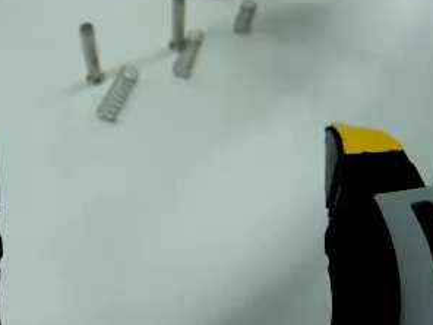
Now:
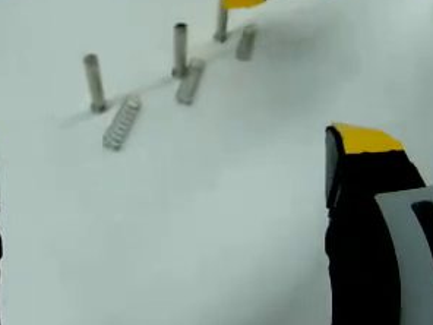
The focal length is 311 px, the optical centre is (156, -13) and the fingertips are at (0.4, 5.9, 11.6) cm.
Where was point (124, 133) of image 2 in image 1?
[119, 105]
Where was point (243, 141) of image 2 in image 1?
[241, 116]
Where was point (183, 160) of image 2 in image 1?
[179, 134]
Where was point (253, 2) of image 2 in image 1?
out of view
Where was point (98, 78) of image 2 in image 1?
[94, 49]
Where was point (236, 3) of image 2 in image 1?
out of view
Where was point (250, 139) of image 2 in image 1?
[248, 115]
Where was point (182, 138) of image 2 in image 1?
[178, 112]
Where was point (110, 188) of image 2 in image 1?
[105, 162]
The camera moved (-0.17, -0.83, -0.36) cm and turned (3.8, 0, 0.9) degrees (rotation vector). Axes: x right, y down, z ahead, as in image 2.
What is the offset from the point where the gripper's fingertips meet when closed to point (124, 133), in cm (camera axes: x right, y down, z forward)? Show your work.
Match in image 1: (119, 105)
Lens distortion: too large to triangulate
Depth by eye ≈ 23.2 cm
Right of the camera ≈ -2.6 cm
Down from the camera ≈ 11.9 cm
From the fingertips = (right, down, depth) − fingertips = (-2.6, 11.9, 23.2) − (0.4, 5.9, 11.6) = (-3.0, 6.0, 11.6) cm
Is that point where the fingertips would close? no
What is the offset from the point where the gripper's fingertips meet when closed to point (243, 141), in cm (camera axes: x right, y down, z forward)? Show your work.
Match in image 1: (241, 116)
Lens distortion: too large to triangulate
Depth by eye ≈ 22.2 cm
Right of the camera ≈ 7.1 cm
Down from the camera ≈ 12.4 cm
From the fingertips = (right, down, depth) − fingertips = (7.1, 12.4, 22.2) − (0.4, 5.9, 11.6) = (6.7, 6.5, 10.6) cm
Is that point where the fingertips would close? no
